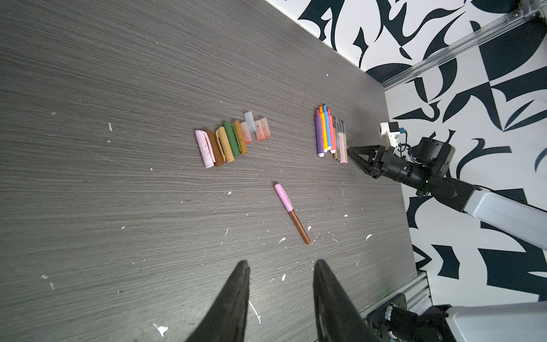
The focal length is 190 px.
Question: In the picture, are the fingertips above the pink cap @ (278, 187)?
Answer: no

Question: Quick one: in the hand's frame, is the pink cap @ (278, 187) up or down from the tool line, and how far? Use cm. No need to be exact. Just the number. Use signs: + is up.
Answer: -12

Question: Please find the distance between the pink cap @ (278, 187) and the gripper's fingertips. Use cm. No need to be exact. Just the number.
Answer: 28

